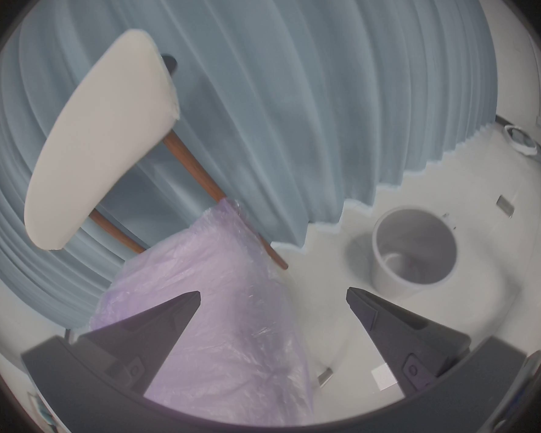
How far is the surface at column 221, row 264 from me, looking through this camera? approx. 21.0 cm
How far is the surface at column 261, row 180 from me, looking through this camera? approx. 41.1 cm
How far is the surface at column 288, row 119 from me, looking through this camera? approx. 37.6 cm
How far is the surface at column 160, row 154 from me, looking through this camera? approx. 29.9 cm
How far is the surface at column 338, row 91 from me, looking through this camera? approx. 37.3 cm
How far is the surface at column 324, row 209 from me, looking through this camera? approx. 60.1 cm
